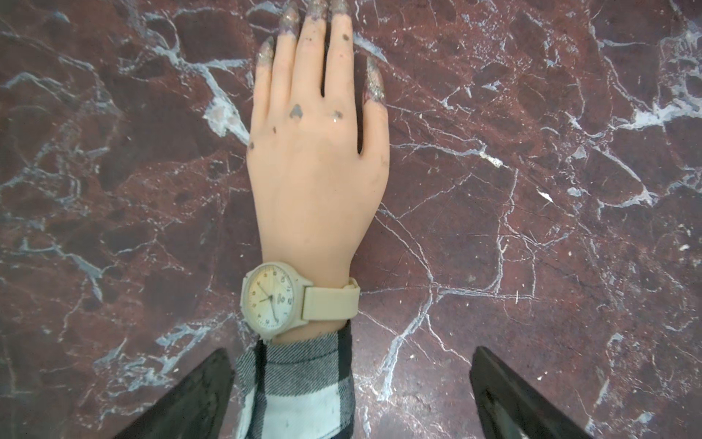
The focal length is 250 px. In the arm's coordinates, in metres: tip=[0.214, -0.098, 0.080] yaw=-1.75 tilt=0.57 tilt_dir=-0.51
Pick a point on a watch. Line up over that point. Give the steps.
Watch: pixel (283, 300)
Going straight down, the gripper lands at: (338, 331)
Offset right in the image ≈ -0.026 m
Offset up in the image ≈ 0.017 m
Image right, in the arm's axes = (cos(yaw), sin(yaw)) = (cos(-1.75), sin(-1.75)) = (-0.178, -0.984)
Image up, in the arm's axes = (-sin(yaw), cos(yaw)) = (0.984, -0.178)
Move = offset right * image right + offset up * image up = -0.026 * (-0.178, -0.984) + 0.017 * (0.984, -0.178) = (0.021, 0.023) m
Target = tip + move = (0.214, -0.098) + (0.021, 0.023) = (0.235, -0.075) m
Distance to move = sqrt(0.021^2 + 0.023^2) = 0.031 m
Lined up before moving (within 0.02 m)? 0.031 >= 0.02, so no
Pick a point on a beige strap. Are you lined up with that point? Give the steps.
Beige strap: pixel (327, 304)
Going straight down, the gripper lands at: (338, 331)
Offset right in the image ≈ -0.006 m
Offset up in the image ≈ 0.014 m
Image right, in the arm's axes = (cos(yaw), sin(yaw)) = (cos(-1.75), sin(-1.75)) = (-0.178, -0.984)
Image up, in the arm's axes = (-sin(yaw), cos(yaw)) = (0.984, -0.178)
Move = offset right * image right + offset up * image up = -0.006 * (-0.178, -0.984) + 0.014 * (0.984, -0.178) = (0.015, 0.003) m
Target = tip + move = (0.214, -0.098) + (0.015, 0.003) = (0.229, -0.095) m
Distance to move = sqrt(0.015^2 + 0.003^2) = 0.015 m
Lined up (within 0.02 m)? 0.015 < 0.02, so yes
